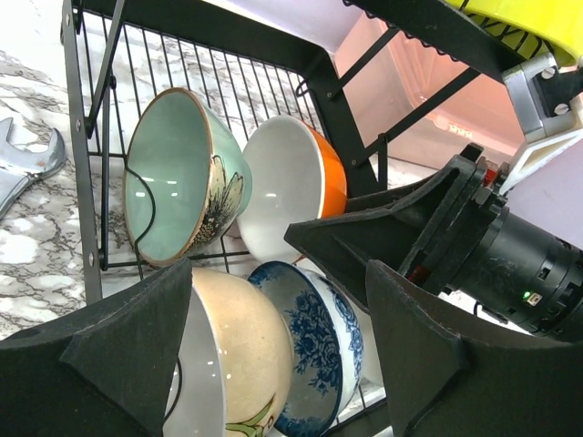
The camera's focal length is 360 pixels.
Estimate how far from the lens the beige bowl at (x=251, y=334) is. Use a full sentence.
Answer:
The camera is separated from the beige bowl by 17.8 cm.
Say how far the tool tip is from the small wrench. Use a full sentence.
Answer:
Right now, the small wrench is 22.5 cm from the gripper tips.
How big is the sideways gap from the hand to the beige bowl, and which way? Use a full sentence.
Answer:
To be in line with the beige bowl, the fingertips should slide 1.5 cm to the left.
